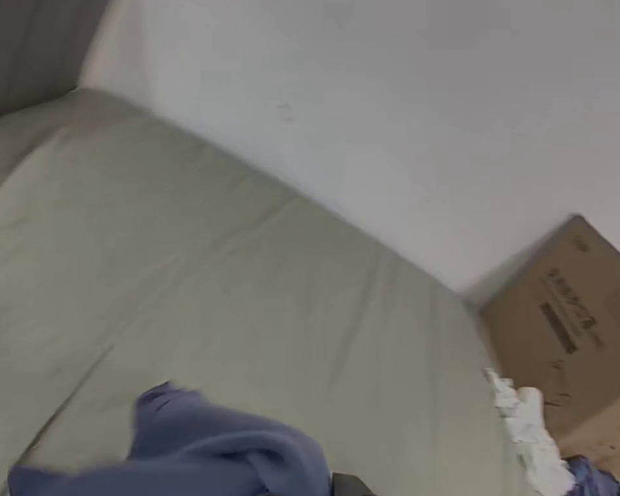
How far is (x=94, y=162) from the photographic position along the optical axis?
637 millimetres

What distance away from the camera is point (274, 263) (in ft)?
2.278

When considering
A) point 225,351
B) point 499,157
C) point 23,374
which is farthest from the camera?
point 499,157

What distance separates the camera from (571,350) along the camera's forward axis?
0.799 meters

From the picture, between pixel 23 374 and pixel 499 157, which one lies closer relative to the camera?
pixel 23 374

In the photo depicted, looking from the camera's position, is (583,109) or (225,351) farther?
(583,109)

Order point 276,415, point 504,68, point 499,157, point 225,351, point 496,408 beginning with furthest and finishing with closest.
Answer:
1. point 499,157
2. point 504,68
3. point 496,408
4. point 225,351
5. point 276,415

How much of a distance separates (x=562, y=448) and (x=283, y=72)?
3.958 feet

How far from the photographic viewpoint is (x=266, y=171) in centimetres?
106.0

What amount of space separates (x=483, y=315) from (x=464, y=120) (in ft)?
2.236

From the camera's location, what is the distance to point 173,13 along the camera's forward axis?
2.782ft

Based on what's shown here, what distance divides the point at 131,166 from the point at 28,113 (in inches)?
12.51

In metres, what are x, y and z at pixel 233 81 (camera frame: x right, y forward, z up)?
(-0.206, 0.940, 0.459)

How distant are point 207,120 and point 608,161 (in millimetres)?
1236

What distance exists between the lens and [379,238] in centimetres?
114.5

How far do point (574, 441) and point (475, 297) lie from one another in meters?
0.634

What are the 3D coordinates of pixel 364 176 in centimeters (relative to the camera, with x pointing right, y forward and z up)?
(15.3, 105.2, 21.1)

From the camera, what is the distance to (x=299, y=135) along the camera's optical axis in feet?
3.301

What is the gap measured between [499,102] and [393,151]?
13.27 inches

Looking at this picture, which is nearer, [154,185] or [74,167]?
[74,167]

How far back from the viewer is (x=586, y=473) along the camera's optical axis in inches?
23.63

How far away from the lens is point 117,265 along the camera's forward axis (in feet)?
1.554

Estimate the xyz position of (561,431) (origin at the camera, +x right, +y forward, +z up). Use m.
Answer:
(0.626, 0.685, -0.423)
